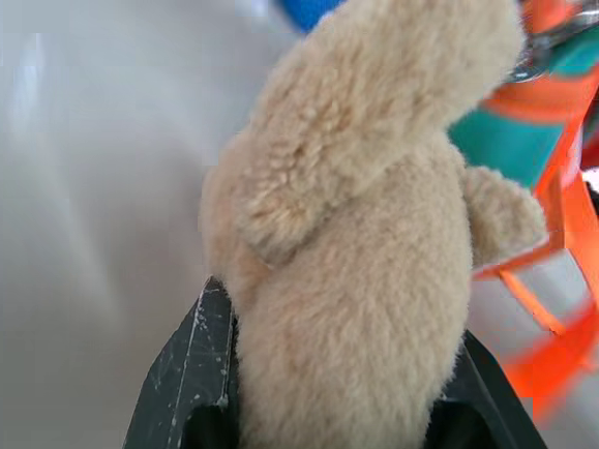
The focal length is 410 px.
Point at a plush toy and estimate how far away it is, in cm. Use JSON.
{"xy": [351, 280], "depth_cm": 5.9}
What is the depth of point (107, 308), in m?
0.136
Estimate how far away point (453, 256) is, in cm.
6.2
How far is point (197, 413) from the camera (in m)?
0.059
